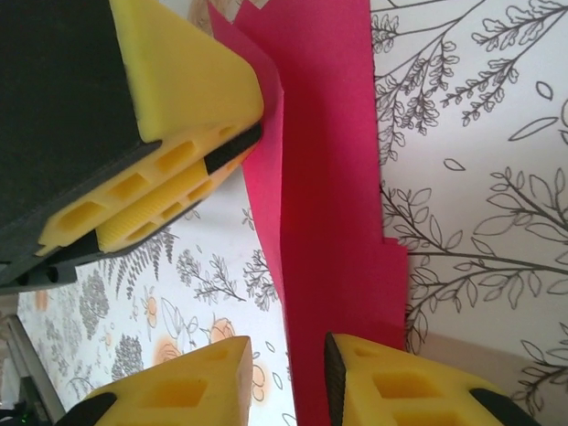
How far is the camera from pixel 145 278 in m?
0.219

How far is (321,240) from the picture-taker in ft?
0.376

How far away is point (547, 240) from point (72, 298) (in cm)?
37.3

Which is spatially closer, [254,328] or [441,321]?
[441,321]

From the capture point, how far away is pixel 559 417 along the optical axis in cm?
7.2

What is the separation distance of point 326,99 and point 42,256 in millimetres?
92

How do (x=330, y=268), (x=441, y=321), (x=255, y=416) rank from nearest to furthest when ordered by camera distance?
1. (x=441, y=321)
2. (x=330, y=268)
3. (x=255, y=416)

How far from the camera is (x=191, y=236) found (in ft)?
0.596

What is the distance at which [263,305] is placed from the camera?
0.139 metres

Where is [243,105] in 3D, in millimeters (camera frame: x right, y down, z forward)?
(-10, -26, 87)

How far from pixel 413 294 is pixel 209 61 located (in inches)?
3.07

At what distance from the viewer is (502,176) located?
0.082 metres

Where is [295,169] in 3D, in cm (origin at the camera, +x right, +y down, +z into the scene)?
(0.4, -1.5, 12.6)

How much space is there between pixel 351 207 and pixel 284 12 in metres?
0.080

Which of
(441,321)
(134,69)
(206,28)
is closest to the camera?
(134,69)

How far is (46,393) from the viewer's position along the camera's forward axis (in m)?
0.398

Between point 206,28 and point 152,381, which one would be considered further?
point 206,28

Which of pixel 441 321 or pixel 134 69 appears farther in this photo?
pixel 441 321

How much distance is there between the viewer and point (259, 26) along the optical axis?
14.3cm

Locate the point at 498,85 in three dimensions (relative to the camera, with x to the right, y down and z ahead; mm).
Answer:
(51, -30, 83)

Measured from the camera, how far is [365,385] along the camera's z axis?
0.210 ft

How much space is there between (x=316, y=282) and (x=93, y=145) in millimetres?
75

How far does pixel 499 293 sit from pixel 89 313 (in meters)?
0.310
